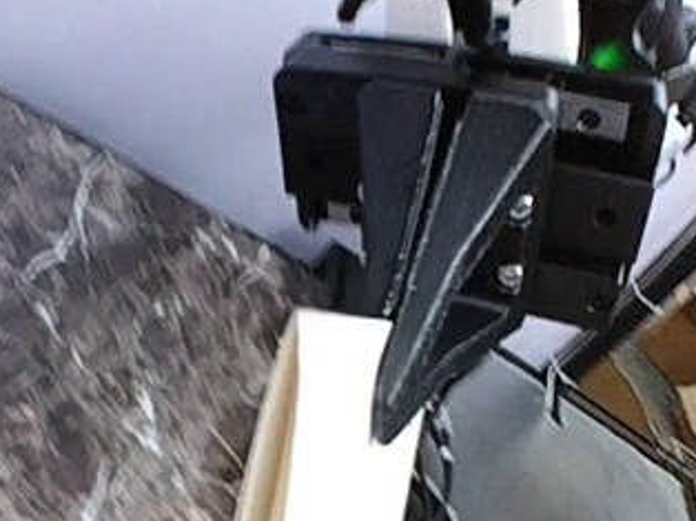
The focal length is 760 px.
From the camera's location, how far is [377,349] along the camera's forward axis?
0.14 metres

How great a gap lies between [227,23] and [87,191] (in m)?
0.20

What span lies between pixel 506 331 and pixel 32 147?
0.51m

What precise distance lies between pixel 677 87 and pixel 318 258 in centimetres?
49.8

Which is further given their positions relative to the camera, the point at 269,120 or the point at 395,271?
the point at 269,120

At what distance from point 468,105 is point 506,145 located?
0.01 m

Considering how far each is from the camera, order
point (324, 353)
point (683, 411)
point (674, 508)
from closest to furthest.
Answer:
point (324, 353) < point (674, 508) < point (683, 411)

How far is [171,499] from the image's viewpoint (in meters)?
0.43

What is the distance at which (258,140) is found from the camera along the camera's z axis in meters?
0.72

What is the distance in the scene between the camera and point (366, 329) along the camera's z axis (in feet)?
0.46

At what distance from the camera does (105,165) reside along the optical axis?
64.0 centimetres

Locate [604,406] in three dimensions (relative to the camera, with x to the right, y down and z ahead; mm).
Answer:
(316, 171, 887)

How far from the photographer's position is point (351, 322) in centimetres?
13.7

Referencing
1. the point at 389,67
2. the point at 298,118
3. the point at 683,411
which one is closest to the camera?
the point at 389,67

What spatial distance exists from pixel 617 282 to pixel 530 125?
5.6 centimetres

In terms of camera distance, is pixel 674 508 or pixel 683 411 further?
pixel 683 411

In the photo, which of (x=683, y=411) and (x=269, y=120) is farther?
(x=683, y=411)

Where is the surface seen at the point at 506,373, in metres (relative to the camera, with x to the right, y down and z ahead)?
(0.169, 0.117, 0.793)

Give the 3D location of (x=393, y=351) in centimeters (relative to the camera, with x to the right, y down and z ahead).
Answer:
(0.8, 1.7, 14.0)

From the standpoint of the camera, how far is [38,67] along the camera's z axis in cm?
69.0

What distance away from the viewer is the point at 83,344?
473 millimetres

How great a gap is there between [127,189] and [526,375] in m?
0.47

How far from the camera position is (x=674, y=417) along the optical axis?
3161 mm
